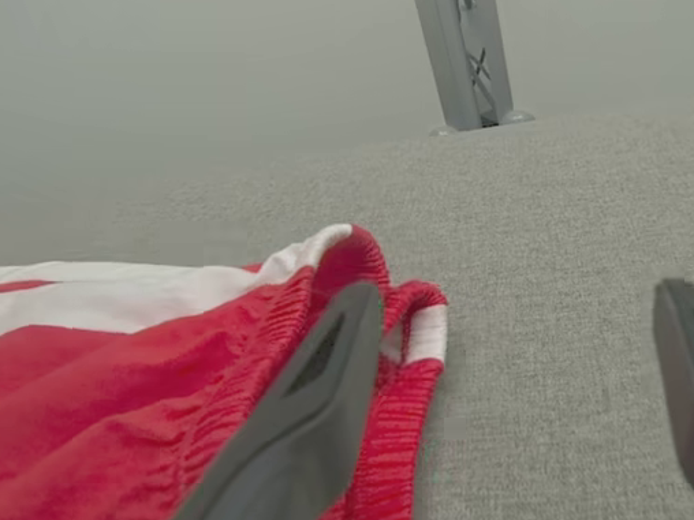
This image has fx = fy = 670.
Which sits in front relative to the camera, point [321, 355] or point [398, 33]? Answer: point [321, 355]
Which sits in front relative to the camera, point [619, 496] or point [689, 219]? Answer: point [619, 496]
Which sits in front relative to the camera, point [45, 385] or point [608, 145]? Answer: point [45, 385]
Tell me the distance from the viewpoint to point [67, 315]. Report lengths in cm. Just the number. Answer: 28.6
